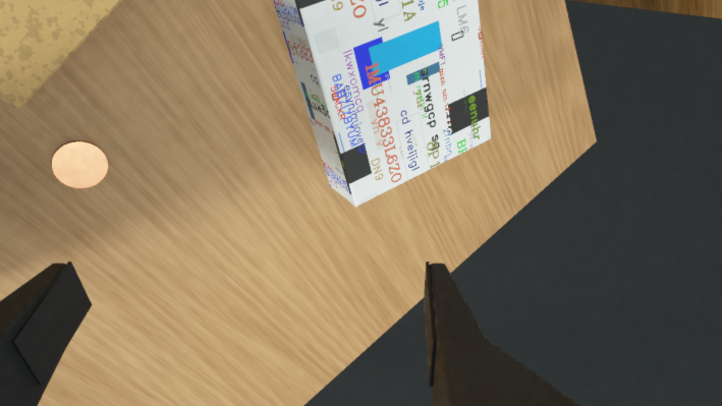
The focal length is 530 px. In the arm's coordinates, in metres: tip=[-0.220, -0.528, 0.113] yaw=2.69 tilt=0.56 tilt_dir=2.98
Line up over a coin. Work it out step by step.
Coin: at (79, 164)
Spot straight below the gripper: (150, 126)
Offset right in the picture: about -0.031 m
Offset up in the picture: about -0.010 m
Picture right, in the arm's axes = (cos(yaw), sin(yaw)) = (cos(2.69), sin(2.69)) = (-0.900, 0.436)
Picture up, in the arm's axes = (-sin(yaw), cos(yaw)) = (-0.436, -0.900)
Move = offset right * picture right + offset up * picture up = -0.031 * (-0.900, 0.436) + (-0.010) * (-0.436, -0.900) = (0.032, -0.005) m
Target = tip + move = (-0.220, -0.528) + (0.032, -0.005) = (-0.188, -0.533) m
Length of the move = sqrt(0.032^2 + (-0.005)^2) = 0.032 m
Lined up before the move (within 0.02 m)? 0.032 >= 0.02, so no
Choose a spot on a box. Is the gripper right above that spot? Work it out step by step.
Box: at (32, 30)
Spot straight below the gripper: (150, 126)
Offset right in the picture: about -0.031 m
Offset up in the picture: about 0.046 m
Picture right, in the arm's axes = (cos(yaw), sin(yaw)) = (cos(2.69), sin(2.69)) = (-0.900, 0.436)
Picture up, in the arm's axes = (-sin(yaw), cos(yaw)) = (-0.436, -0.900)
Move = offset right * picture right + offset up * picture up = -0.031 * (-0.900, 0.436) + 0.046 * (-0.436, -0.900) = (0.008, -0.055) m
Target = tip + move = (-0.220, -0.528) + (0.008, -0.055) = (-0.212, -0.583) m
Length of the move = sqrt(0.008^2 + (-0.055)^2) = 0.056 m
Lined up (within 0.02 m)? 0.056 >= 0.02, so no
